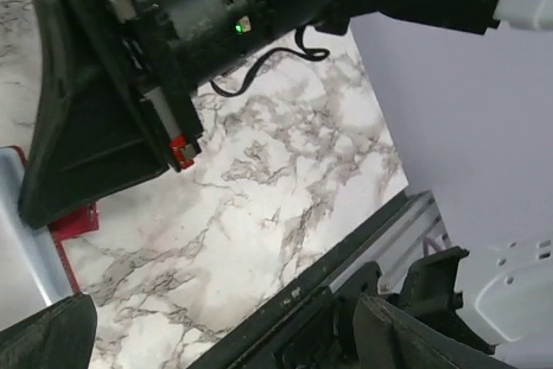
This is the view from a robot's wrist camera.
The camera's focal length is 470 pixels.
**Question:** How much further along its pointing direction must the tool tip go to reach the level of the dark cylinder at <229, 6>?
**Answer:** 13.8cm more.

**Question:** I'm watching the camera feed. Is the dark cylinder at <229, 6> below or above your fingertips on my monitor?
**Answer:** In the 2D image, the dark cylinder at <229, 6> is above the fingertips.

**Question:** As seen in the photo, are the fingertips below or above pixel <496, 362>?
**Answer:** In the photo, the fingertips are above pixel <496, 362>.

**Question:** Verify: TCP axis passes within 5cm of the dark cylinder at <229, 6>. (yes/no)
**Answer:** Yes

